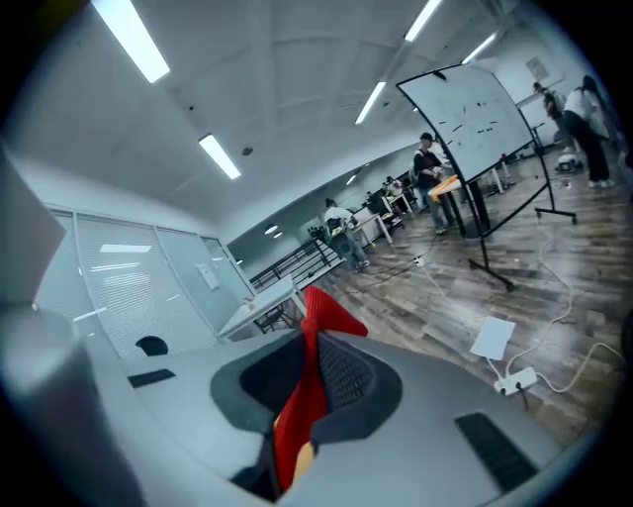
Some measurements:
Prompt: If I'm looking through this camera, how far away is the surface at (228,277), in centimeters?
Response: Approximately 283.0 centimeters.

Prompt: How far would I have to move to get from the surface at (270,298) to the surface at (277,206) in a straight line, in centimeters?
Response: I get 268.7 centimeters.

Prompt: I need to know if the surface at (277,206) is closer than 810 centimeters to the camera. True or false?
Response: True

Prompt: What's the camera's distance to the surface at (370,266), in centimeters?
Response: The surface at (370,266) sits about 266.7 centimeters away.

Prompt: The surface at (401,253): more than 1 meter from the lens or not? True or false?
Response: True

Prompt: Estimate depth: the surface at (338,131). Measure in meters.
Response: It's roughly 3.350 meters from the lens.

